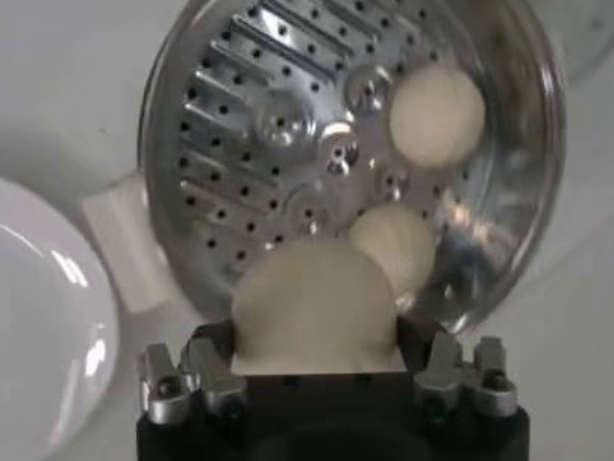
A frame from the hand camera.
Of the two, the perforated tray seen at (258, 117) and the cream-white baozi seen at (316, 301), which is closest to the camera?
Answer: The cream-white baozi.
Is the spot at (425, 52) at less than 24 centimetres from the camera? Answer yes or no.
Answer: No.
For the log: distance between the perforated tray seen at (258, 117) and the cream-white baozi seen at (316, 301), in centimeters? A rough figure will do.
Answer: Around 18 centimetres.
Estimate how far from the lens the spot at (341, 407) is. [centimeters] A rough figure will do.
Answer: Around 15 centimetres.
